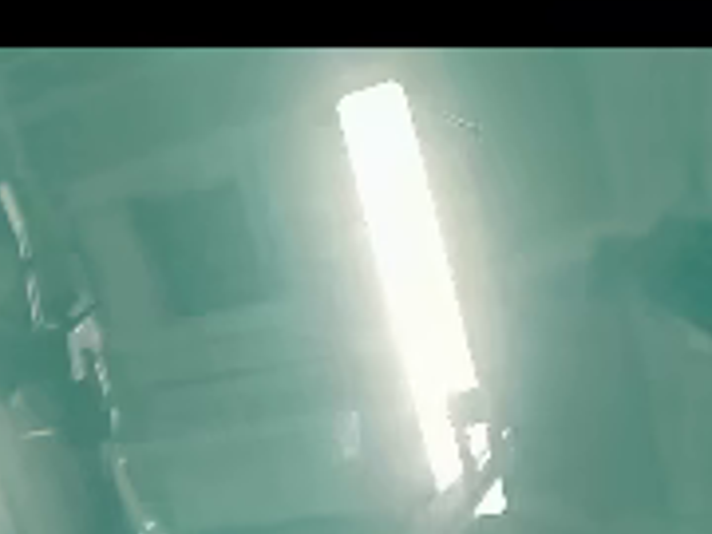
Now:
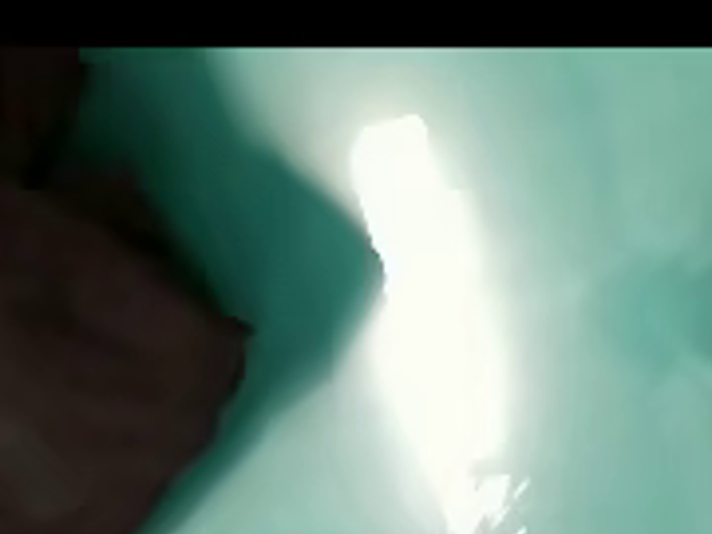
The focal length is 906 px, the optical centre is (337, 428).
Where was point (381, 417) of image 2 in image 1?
[362, 270]
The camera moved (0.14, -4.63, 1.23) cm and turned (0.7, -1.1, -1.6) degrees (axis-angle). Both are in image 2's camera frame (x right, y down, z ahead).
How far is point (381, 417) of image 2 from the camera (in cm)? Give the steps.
In image 1: (362, 270)
Lens distortion: small
Without the rotation = (362, 270) rotated by (-0.7, 1.1, 1.6) degrees = (384, 282)
Parallax in y = 282 - 417 = -135 px
Pixels from centre = 282 - 428 = -146 px
Depth = (focal length * move down - pixels from centre * move ahead) / parallax = (906 * (-4.63) - (-146) * 1.23) / (-135) = (-4194.78 - (-179.58)) / (-135) = -4015.2 / (-135) = 29.7 cm
